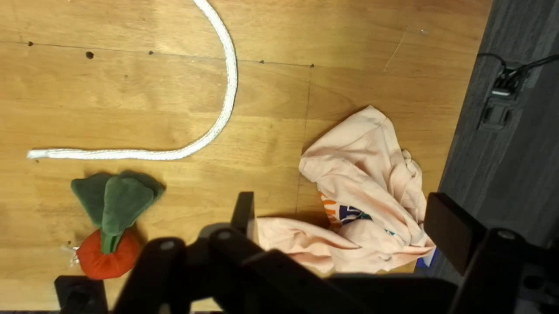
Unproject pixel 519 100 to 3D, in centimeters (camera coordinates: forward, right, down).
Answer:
(131.6, 97.7, -24.0)

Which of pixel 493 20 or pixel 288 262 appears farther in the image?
pixel 493 20

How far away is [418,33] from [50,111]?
50.9 centimetres

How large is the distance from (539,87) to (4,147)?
1697 mm

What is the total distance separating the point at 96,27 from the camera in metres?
0.40

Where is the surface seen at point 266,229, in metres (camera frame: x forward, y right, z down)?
(0.507, -0.023, 0.111)

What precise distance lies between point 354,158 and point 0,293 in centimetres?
63.2

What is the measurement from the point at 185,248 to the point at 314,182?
0.41 metres

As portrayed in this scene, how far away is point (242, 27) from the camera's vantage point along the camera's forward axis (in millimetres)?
414

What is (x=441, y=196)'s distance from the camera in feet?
0.49

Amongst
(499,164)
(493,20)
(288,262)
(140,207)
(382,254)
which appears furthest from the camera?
(499,164)

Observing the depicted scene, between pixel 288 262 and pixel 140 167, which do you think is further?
pixel 140 167

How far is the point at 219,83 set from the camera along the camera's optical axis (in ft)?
1.44

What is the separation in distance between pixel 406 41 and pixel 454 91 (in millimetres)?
107

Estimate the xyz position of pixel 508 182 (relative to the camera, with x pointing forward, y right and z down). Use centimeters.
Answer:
(146.5, 104.0, 10.5)

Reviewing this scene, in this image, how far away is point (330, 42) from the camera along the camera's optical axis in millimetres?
427

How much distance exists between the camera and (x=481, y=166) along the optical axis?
1.42m

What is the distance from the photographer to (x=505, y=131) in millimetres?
1364

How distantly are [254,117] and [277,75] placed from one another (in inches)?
2.66

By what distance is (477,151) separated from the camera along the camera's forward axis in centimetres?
139.0

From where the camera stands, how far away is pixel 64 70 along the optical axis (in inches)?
16.50

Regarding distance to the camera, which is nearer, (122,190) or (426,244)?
(122,190)

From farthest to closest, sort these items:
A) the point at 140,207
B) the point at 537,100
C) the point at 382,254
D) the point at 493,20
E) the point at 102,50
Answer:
the point at 537,100, the point at 493,20, the point at 382,254, the point at 140,207, the point at 102,50
